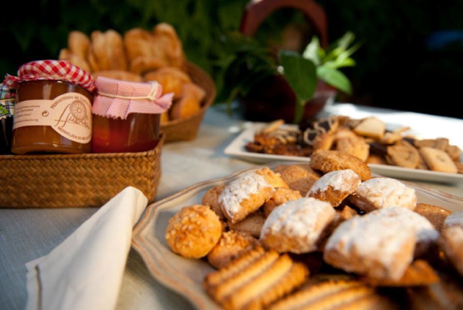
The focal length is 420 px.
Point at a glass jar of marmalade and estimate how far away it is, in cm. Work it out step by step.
Position in the image: (52, 108)
Edges: (51, 151), (52, 60)
Apparent size = √((52 − 51)² + (151 − 60)²) = 91 px
Actual size ≈ 9.4 cm
Distance = focal length × actual size / apparent size = 420 × 9.4 / 91 = 43.4 cm
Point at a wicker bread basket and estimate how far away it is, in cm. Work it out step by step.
Position in the image: (195, 120)
Edges: (177, 140), (207, 73)
Apparent size = √((207 − 177)² + (140 − 73)²) = 73 px
Actual size ≈ 12.2 cm
Distance = focal length × actual size / apparent size = 420 × 12.2 / 73 = 70.2 cm
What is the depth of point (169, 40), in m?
0.76
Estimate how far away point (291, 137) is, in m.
0.66
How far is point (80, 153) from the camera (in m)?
0.45
